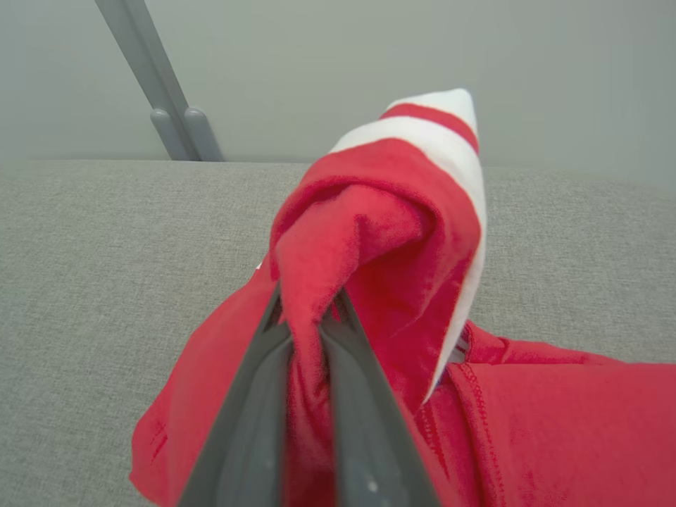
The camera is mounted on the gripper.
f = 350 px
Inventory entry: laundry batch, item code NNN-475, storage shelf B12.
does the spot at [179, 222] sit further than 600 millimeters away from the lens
no

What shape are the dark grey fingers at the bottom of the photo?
Long and tapered

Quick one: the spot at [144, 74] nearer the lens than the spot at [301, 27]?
no

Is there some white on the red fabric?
Yes, there is.

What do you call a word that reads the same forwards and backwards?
A word that reads the same both ways is called a palindrome.

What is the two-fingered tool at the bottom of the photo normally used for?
Grasping and holding objects

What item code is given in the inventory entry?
The item code is NNN-475.

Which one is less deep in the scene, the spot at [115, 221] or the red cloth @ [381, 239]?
red cloth @ [381, 239]

